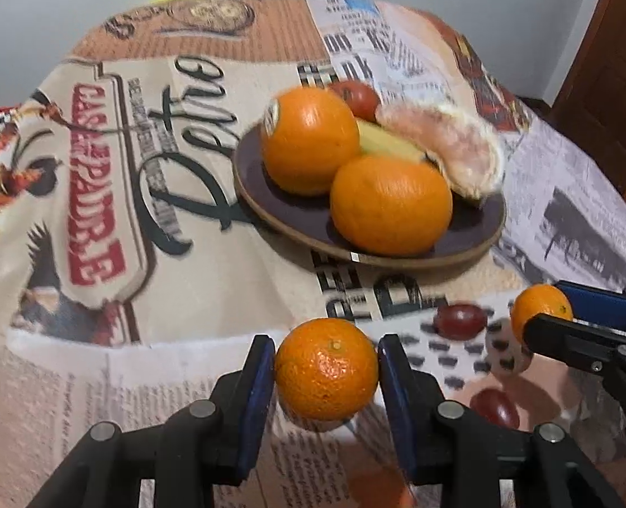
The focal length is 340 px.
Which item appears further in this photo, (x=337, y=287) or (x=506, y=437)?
(x=337, y=287)

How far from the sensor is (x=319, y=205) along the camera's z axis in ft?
0.699

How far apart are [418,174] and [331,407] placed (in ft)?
0.386

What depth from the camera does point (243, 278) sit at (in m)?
0.182

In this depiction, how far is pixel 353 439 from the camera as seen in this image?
135mm

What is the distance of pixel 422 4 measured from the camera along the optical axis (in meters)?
1.123

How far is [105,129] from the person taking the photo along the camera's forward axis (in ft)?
0.865

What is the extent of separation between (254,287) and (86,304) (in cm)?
9.8

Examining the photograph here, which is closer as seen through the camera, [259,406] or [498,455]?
[498,455]

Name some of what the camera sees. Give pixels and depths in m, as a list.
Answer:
- dark plate (473, 238): 0.195 m
- printed tablecloth (115, 244): 0.188 m
- small mandarin (325, 371): 0.103 m

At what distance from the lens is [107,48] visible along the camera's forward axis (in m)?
0.312

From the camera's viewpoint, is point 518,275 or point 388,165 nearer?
point 388,165

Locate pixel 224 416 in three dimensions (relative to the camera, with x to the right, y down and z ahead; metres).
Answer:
(-0.022, 0.040, 0.077)

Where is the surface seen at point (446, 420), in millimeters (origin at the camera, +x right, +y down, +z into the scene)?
(31, 39, 70)

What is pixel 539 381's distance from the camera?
154 millimetres

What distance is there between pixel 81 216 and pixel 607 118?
2269mm

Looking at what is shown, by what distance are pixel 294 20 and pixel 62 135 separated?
363mm

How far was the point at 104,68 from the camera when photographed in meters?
0.300
